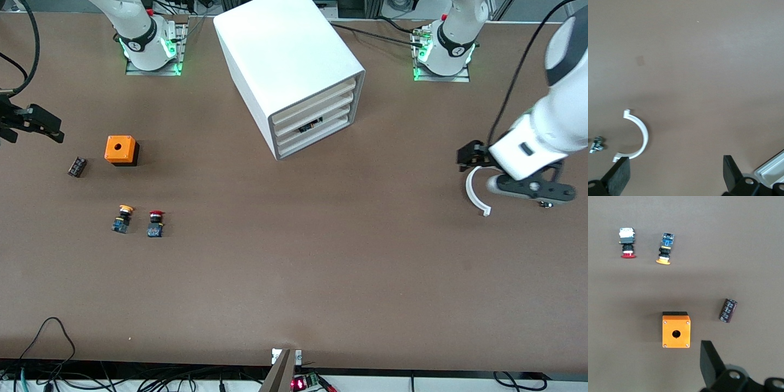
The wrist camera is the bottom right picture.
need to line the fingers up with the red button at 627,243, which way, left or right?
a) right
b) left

b

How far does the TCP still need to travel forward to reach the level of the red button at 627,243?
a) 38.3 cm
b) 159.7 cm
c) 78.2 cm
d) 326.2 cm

a

